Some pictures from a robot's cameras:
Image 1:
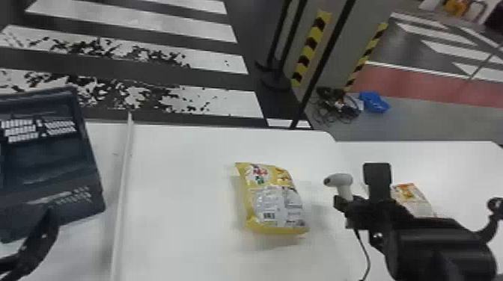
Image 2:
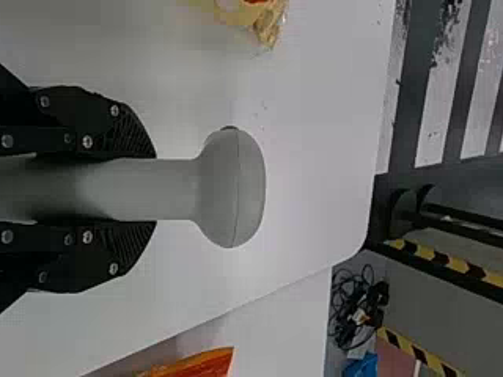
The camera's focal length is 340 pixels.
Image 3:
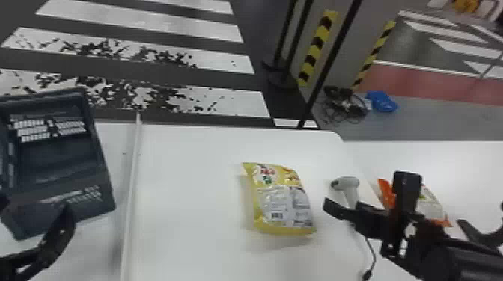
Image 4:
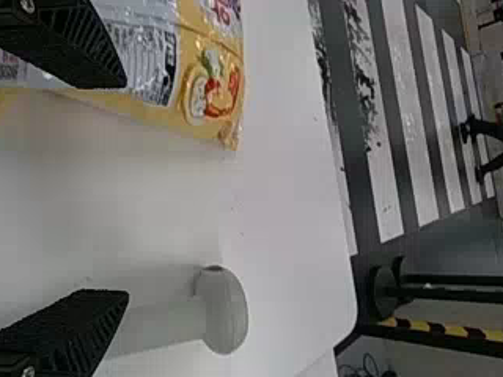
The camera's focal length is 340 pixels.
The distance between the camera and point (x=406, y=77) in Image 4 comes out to 10 feet.
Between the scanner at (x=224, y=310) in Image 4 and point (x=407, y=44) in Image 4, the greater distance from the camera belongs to point (x=407, y=44) in Image 4.
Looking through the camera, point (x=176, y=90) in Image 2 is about 1 foot away.
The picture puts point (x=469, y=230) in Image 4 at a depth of 13 feet.
